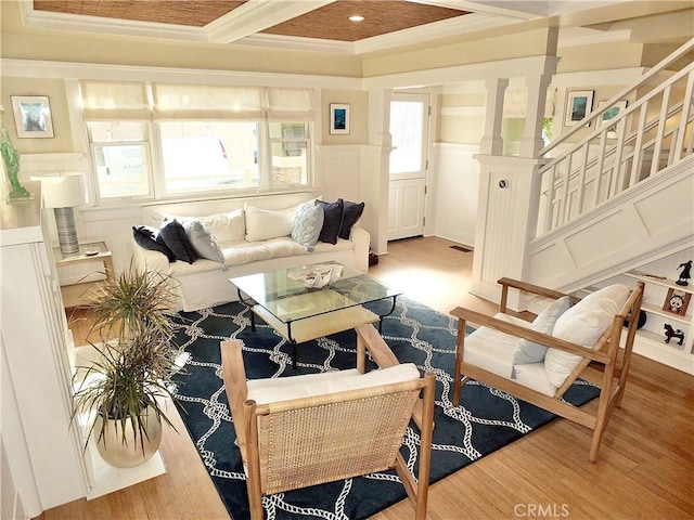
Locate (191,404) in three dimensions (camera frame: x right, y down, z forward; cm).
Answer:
(-95, 88, 294)

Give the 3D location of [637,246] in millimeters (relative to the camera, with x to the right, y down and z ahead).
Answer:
(2043, -95, 3402)

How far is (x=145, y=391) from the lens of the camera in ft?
7.36

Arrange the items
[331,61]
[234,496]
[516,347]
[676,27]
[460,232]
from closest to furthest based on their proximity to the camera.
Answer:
[234,496], [516,347], [676,27], [331,61], [460,232]

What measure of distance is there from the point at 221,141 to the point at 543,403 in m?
4.12

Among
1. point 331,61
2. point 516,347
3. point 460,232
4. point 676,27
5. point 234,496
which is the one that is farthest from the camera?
point 460,232

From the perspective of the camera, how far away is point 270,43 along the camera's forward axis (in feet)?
15.0

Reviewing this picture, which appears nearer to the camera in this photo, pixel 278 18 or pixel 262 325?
pixel 278 18

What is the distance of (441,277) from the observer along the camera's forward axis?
5305 millimetres

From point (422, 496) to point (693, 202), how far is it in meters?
2.56

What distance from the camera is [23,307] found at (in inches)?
74.7

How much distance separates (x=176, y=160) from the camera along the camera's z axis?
5.01 metres

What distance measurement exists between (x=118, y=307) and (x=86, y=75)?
276cm

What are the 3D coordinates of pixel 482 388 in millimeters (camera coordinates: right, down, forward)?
(874, 832, 3127)

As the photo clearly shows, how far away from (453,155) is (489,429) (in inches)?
179

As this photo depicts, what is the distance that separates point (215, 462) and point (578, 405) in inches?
84.8

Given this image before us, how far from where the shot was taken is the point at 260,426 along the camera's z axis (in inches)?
64.9

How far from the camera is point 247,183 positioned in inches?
214

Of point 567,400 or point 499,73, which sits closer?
point 567,400

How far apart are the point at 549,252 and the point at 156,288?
313cm

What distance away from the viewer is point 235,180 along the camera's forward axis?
5383mm

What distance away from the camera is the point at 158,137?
186 inches

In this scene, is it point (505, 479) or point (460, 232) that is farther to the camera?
point (460, 232)
